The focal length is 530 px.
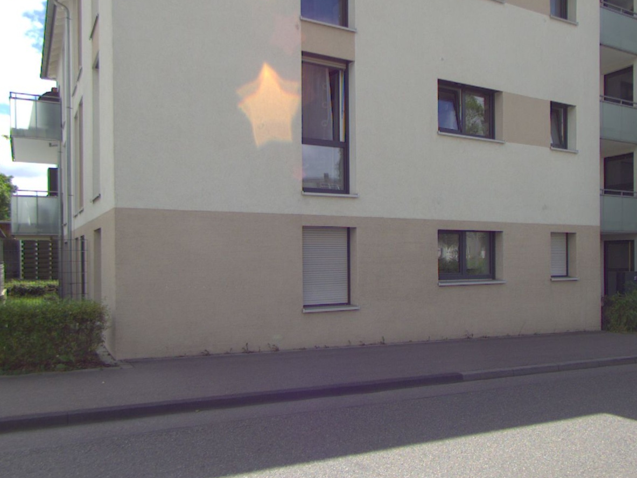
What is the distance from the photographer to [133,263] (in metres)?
7.56

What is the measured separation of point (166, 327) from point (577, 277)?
962cm

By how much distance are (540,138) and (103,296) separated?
9636 mm

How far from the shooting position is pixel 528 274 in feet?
38.5

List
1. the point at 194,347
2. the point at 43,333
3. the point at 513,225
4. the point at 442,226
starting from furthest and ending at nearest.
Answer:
the point at 513,225 > the point at 442,226 > the point at 194,347 > the point at 43,333

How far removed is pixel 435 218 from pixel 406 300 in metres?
1.66

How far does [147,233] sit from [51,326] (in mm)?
1764

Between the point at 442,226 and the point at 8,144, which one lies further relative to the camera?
the point at 8,144

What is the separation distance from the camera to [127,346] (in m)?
7.48

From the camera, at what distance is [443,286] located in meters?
10.5

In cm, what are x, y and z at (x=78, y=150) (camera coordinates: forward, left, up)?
(1175, 534, 188)

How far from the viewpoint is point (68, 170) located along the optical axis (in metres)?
13.0

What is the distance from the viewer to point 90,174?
9.56 m

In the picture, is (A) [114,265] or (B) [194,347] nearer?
(A) [114,265]

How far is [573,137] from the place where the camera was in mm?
12611

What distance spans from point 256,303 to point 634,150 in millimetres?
15484

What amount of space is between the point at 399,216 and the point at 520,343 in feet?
10.3

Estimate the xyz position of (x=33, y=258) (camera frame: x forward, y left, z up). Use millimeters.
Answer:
(24192, 13214, -870)

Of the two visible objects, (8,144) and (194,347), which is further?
(8,144)

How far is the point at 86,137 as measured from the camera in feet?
31.4

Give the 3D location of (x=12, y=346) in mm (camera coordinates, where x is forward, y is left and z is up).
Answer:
(6628, 3914, -1314)

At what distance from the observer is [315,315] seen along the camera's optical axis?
29.6 feet

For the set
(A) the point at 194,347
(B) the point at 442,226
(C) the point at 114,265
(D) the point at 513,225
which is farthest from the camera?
(D) the point at 513,225
